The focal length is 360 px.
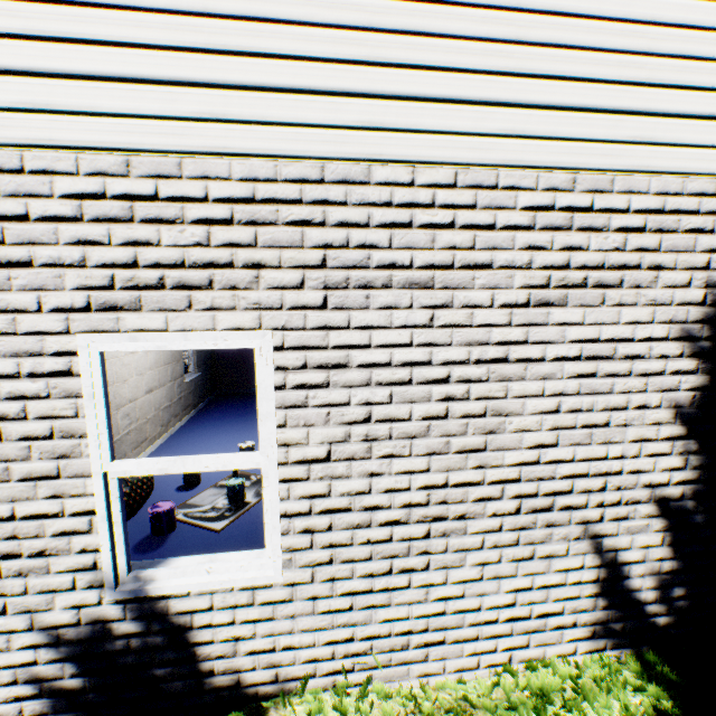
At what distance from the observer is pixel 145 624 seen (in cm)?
221

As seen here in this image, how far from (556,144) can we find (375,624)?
129 inches

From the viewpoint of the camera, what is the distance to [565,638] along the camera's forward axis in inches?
104

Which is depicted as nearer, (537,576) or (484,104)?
(484,104)

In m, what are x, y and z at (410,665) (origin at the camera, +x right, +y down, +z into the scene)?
(0.36, 2.14, 2.50)

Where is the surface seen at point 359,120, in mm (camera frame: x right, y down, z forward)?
(9, -1326, 1997)

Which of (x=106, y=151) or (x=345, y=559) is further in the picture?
(x=345, y=559)

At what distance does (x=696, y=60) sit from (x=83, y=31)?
348 cm

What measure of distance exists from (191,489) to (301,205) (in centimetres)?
499

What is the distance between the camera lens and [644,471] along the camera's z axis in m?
2.54

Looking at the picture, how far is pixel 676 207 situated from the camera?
2.31 m

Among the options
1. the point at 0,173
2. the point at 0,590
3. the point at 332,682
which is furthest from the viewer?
the point at 332,682

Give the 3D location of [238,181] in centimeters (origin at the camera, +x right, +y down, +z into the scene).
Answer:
(-65, -96, 196)

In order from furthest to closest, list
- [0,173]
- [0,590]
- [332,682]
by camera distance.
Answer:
[332,682]
[0,590]
[0,173]

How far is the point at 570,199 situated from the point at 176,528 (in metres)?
5.25

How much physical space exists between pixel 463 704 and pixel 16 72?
4.49m

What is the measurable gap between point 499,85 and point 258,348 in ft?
6.77

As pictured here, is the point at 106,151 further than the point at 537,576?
No

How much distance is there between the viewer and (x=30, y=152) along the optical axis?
182 cm

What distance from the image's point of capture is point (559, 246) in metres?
2.24

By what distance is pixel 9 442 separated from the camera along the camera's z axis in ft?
6.49

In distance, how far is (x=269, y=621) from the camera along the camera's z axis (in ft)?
7.60

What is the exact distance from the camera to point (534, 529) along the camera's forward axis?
248 cm
